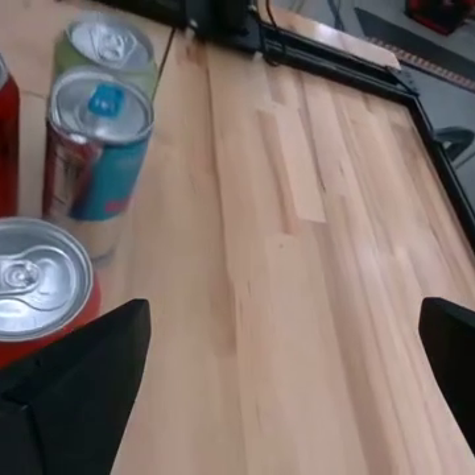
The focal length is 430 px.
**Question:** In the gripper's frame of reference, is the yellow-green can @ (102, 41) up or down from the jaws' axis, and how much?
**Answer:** Up: 7.8cm.

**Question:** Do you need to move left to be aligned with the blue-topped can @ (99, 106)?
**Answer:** Yes.

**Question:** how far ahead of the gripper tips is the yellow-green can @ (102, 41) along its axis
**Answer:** 19.4cm.

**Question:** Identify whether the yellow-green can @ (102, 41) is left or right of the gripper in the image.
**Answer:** Left.

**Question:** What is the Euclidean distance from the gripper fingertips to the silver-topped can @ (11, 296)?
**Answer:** 11.4cm.

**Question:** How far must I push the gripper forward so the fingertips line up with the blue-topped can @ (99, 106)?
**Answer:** 13.2cm.

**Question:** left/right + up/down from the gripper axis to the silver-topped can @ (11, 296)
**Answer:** Left: 10.1cm, then down: 2.1cm.

